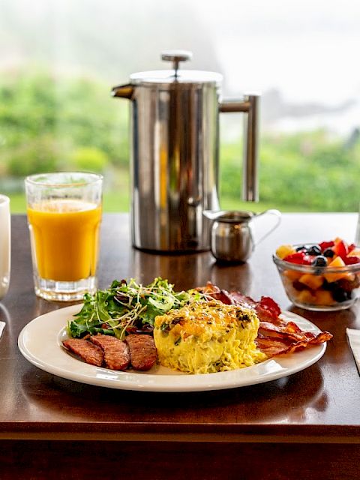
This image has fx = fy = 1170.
Is the stainless steel carafe seen at (180, 154) small enough across to fit a 300 mm opening?
Yes

length the white plate seen at (157, 377) please
Answer in a sentence.
My estimate is 249 mm.

Which one's longer overall, the coffee press lid seen at (175, 73) or the stainless steel carafe seen at (180, 154)? Tell me briefly.
The stainless steel carafe, at its longest.

the glass of orange juice seen at (64, 232) how wide
Answer in a sentence.
I'd say 71 mm.

